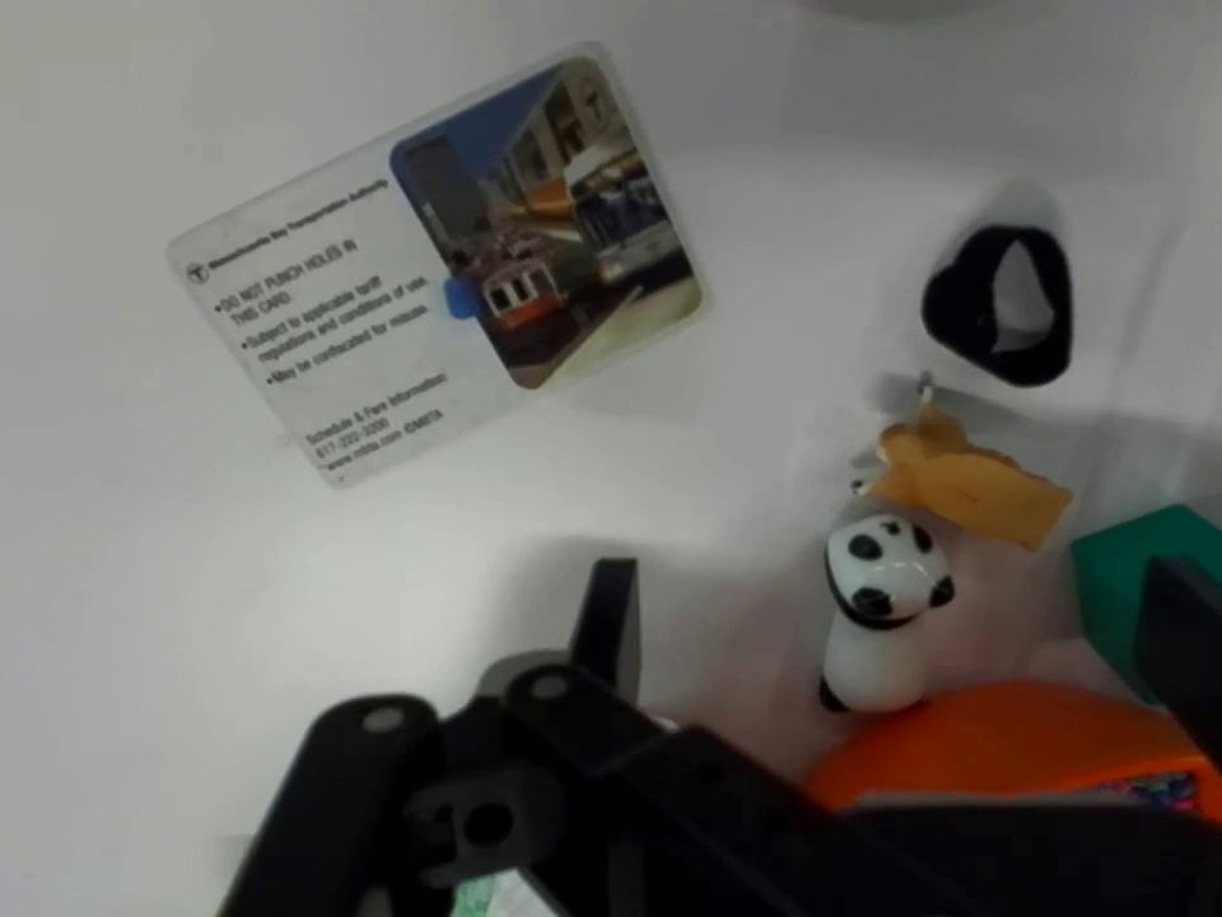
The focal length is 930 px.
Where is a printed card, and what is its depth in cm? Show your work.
Pixel: (343, 331)
Edge pixels: (244, 370), (654, 173)
Apparent size = sqrt((654 - 244)**2 + (370 - 173)**2) = 455 px
True size ~ 8.5 cm
Distance = focal length * true size / apparent size = 930 * 8.5 / 455 = 17.4 cm
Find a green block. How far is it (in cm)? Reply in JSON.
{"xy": [1116, 576], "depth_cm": 20.6}
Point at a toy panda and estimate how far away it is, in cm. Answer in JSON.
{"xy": [877, 670], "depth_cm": 21.0}
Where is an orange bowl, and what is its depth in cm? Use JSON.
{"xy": [1016, 731], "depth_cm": 20.4}
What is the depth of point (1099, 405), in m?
0.207
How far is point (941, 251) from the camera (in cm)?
18.7
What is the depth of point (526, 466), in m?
0.193
